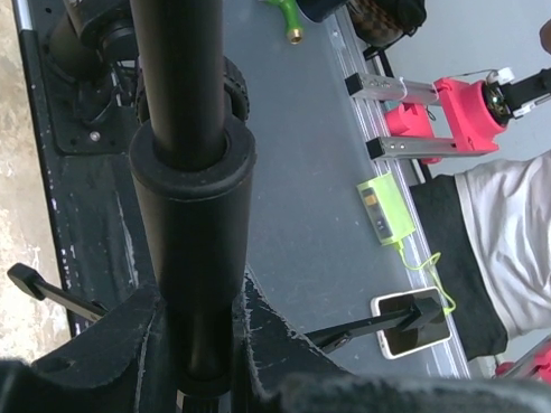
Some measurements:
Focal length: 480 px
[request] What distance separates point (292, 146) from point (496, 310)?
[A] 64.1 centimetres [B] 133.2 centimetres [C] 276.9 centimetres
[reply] A
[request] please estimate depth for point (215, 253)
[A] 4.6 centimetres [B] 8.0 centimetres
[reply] B
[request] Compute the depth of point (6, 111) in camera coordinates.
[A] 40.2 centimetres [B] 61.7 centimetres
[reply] A
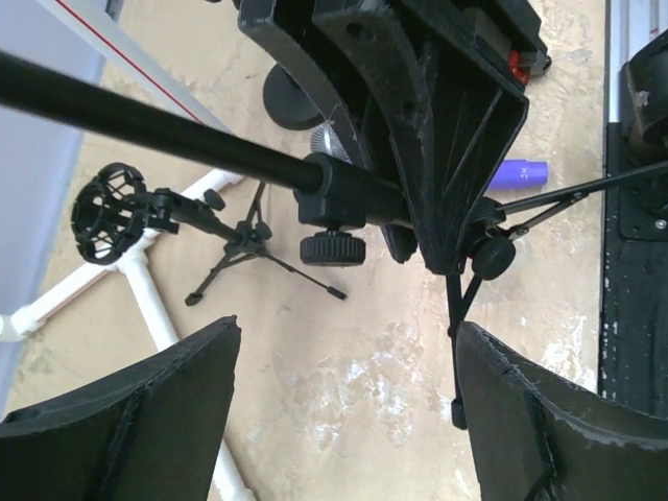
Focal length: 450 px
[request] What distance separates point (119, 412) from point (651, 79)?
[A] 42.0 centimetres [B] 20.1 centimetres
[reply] A
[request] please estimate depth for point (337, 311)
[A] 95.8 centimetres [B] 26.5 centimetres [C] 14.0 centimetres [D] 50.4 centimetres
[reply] D
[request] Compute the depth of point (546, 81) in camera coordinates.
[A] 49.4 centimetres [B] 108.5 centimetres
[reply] A
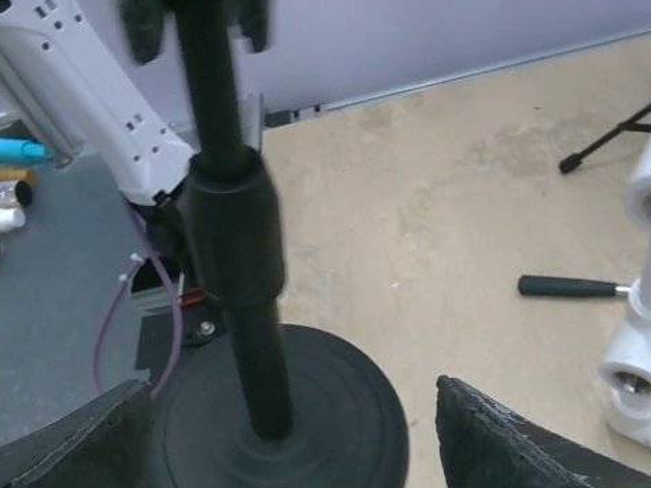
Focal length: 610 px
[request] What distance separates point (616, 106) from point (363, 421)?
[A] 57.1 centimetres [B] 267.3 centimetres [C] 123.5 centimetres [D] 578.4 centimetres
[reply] A
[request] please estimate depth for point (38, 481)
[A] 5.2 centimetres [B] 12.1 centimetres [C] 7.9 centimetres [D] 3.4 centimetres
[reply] C
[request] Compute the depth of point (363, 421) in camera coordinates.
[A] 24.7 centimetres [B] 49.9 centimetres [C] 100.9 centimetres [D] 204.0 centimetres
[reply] A
